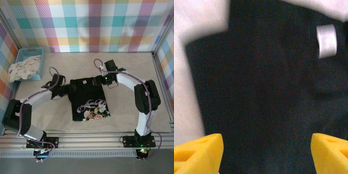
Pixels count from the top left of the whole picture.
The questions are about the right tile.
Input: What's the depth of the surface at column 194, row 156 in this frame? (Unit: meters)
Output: 0.064 m
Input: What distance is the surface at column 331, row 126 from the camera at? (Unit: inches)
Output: 8.6 in
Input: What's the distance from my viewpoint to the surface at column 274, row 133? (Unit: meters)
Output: 0.169 m
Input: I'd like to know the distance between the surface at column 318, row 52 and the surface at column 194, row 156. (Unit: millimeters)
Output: 192 mm
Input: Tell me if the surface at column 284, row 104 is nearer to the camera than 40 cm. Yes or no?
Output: yes
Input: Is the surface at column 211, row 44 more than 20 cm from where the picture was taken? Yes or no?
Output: no
